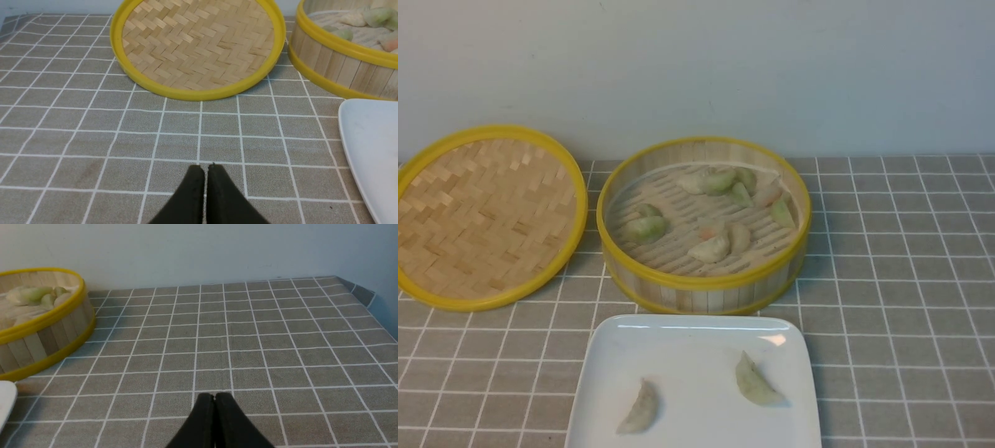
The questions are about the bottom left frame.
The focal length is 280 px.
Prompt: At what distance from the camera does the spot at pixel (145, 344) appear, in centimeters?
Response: 43.0 centimeters

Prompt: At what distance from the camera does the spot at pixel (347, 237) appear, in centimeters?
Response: 54.6 centimeters

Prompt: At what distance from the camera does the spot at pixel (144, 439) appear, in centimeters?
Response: 28.8 centimeters

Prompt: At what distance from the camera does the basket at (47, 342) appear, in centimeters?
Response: 38.3 centimeters

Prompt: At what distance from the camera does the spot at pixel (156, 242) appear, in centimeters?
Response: 55.3 centimeters

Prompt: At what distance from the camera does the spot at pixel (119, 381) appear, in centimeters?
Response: 36.3 centimeters

